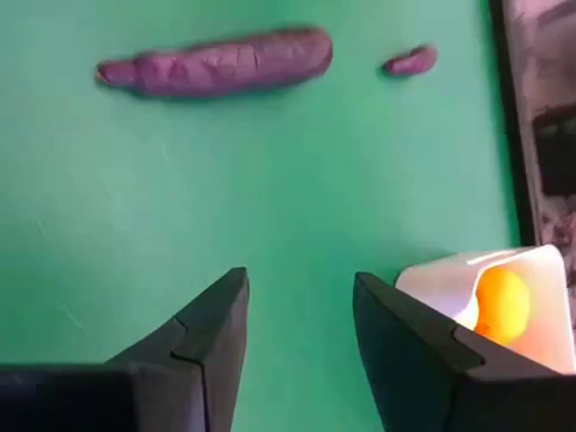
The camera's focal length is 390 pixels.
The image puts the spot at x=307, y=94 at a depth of 314 mm.
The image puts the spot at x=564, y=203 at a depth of 2325 mm.
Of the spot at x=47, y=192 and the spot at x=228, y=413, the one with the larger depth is the spot at x=47, y=192.
